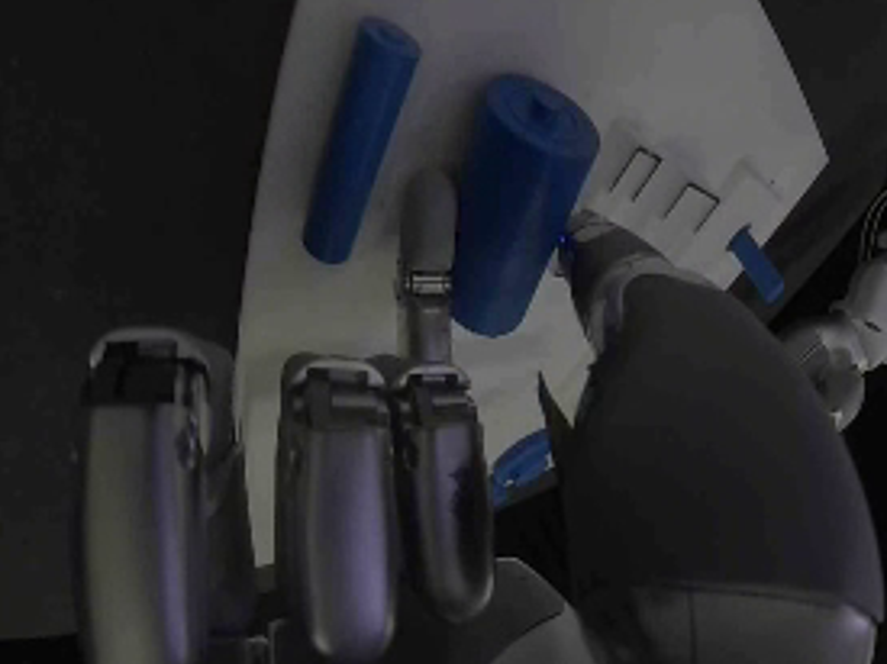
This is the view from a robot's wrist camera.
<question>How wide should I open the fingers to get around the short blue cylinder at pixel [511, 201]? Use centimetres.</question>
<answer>To grasp the short blue cylinder at pixel [511, 201], the gripper must open about 3.0 cm.</answer>
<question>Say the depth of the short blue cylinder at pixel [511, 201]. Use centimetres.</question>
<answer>The depth of the short blue cylinder at pixel [511, 201] is 10.6 cm.</answer>
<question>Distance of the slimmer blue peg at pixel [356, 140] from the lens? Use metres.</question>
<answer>The camera is separated from the slimmer blue peg at pixel [356, 140] by 0.087 m.</answer>
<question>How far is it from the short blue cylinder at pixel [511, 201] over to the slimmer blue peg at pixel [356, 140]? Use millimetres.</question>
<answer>Between the short blue cylinder at pixel [511, 201] and the slimmer blue peg at pixel [356, 140], the distance is 39 mm.</answer>
